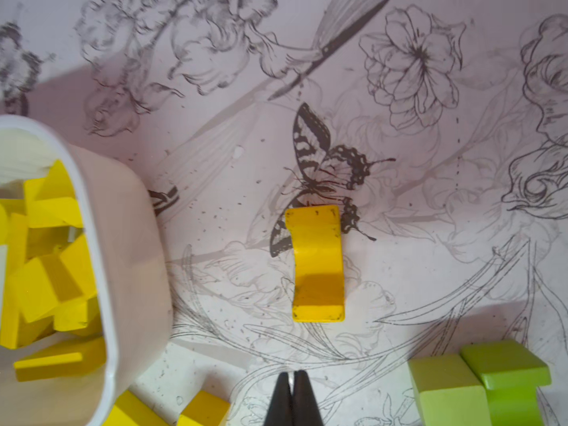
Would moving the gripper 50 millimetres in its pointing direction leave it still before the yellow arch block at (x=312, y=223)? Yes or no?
yes

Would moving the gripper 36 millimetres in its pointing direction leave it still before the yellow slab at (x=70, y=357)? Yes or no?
yes

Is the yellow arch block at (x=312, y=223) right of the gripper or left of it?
Confirmed: right.

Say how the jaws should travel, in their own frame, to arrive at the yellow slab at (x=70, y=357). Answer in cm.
The gripper should go 14.7 centimetres to the left, 6.0 centimetres down and 6.1 centimetres forward.

